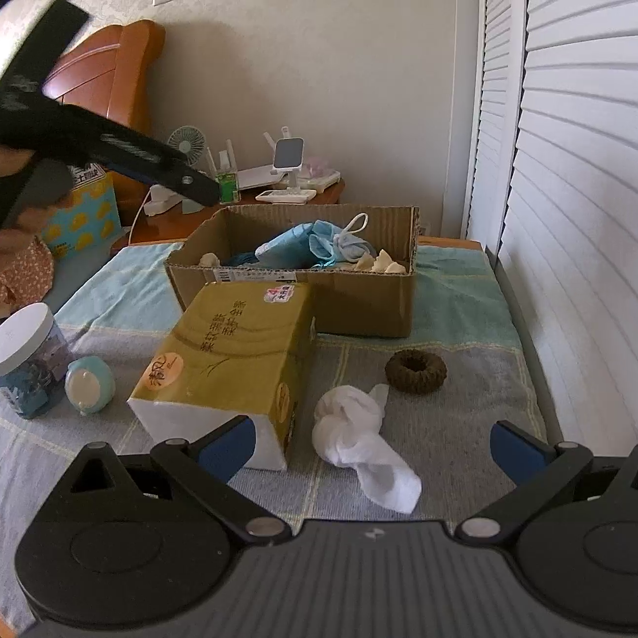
The true width of the brown scrunchie at [412, 371] is 4.3 centimeters.
The white cloth at [347, 415] sits 21.1 centimeters from the camera.
In this image, the depth of the yellow tissue pack at [91, 222] is roughly 68.3 centimeters.
